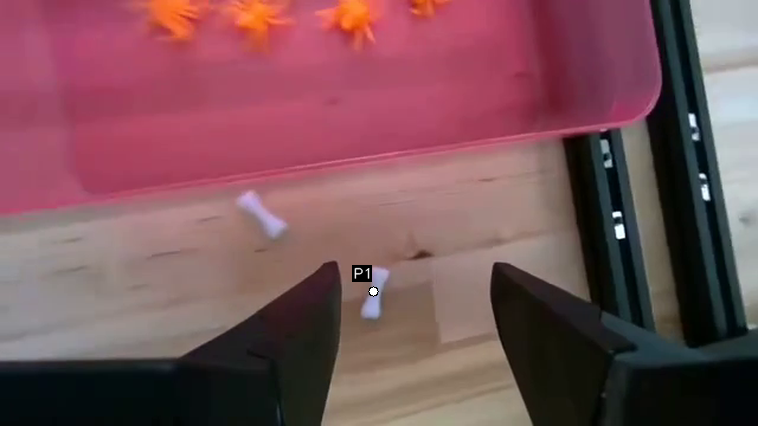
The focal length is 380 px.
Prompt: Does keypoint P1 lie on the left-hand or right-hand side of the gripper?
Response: left

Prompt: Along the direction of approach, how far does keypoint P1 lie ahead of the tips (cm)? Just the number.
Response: 7.0

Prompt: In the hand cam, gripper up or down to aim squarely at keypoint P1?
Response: down

